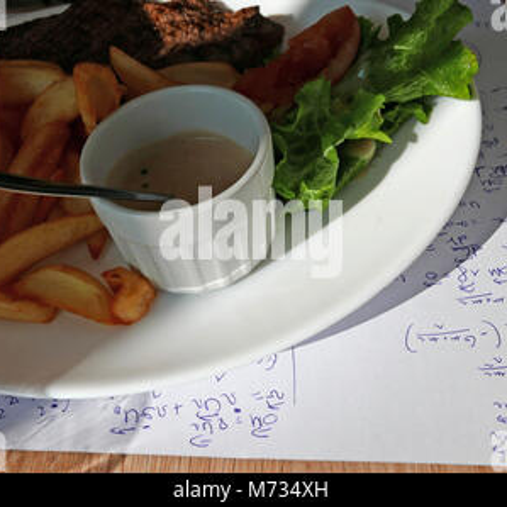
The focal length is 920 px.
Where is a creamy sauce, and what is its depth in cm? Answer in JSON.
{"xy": [180, 167], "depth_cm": 35.6}
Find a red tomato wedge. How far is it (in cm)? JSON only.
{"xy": [306, 61], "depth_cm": 40.0}
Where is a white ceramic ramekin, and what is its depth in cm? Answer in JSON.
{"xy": [158, 226], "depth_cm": 31.6}
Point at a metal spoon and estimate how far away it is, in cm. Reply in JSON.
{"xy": [55, 187], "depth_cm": 31.9}
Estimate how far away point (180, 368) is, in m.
0.314
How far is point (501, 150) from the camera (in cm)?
39.2
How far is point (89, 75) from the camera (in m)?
0.353
